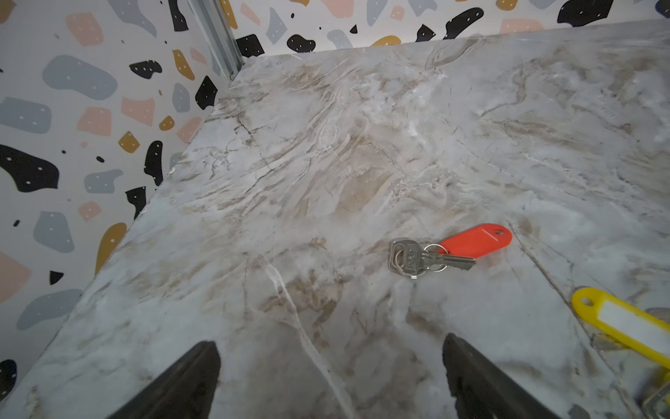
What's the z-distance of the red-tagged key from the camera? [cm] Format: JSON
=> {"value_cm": 16.0}
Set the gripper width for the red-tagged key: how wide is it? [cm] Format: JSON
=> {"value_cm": 1.9}
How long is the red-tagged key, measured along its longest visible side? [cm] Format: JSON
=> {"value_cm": 4.5}
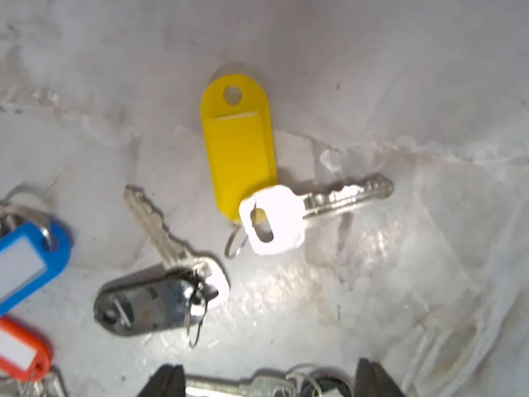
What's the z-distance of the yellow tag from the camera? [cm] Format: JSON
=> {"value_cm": 11.6}
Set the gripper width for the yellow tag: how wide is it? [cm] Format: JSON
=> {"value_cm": 2.2}
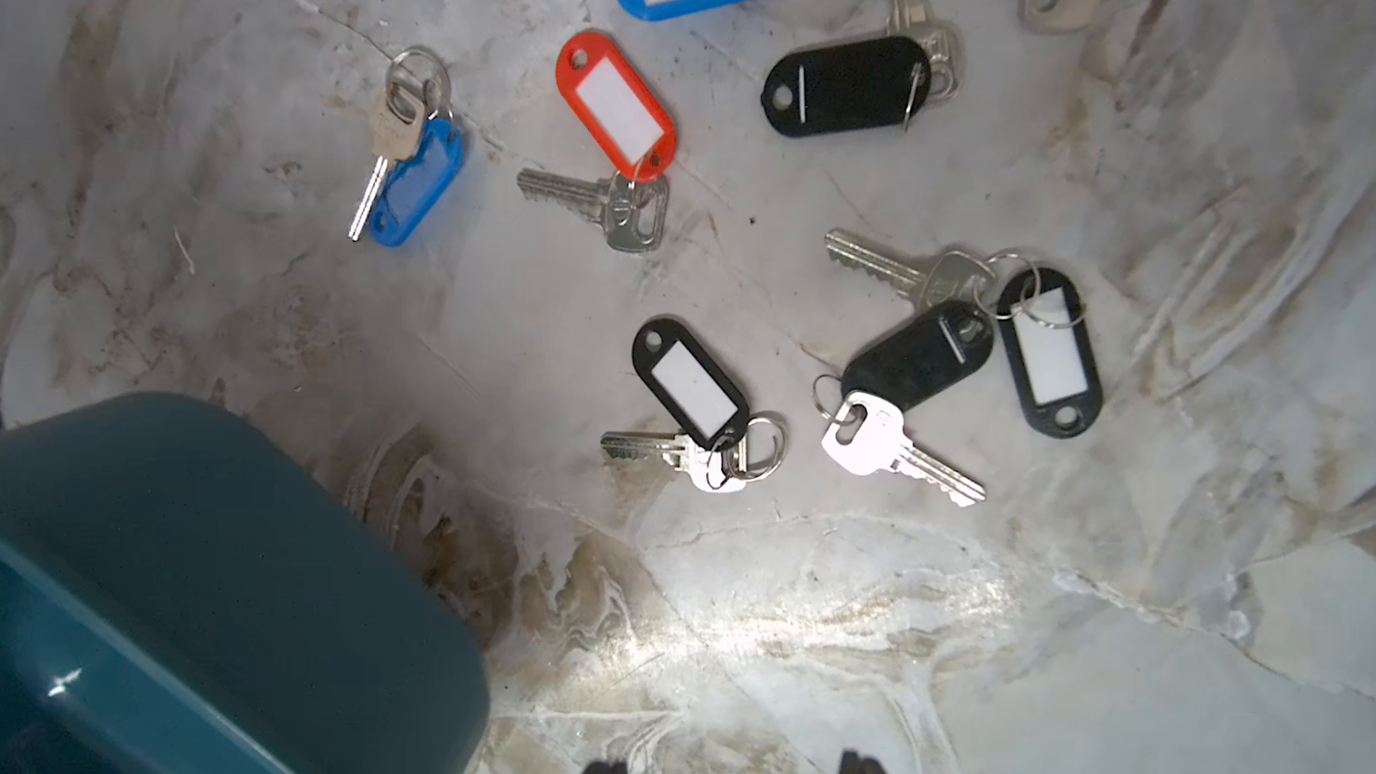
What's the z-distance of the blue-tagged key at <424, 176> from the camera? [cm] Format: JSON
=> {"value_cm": 21.2}
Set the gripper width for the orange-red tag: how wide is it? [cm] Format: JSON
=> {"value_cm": 2.2}
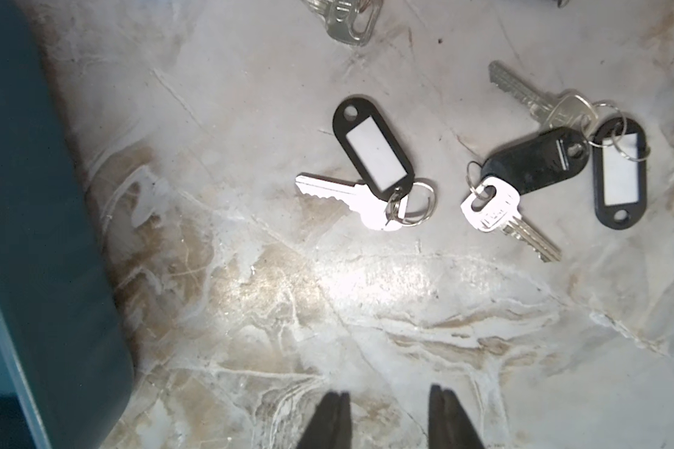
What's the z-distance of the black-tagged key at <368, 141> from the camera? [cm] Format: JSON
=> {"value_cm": 18.4}
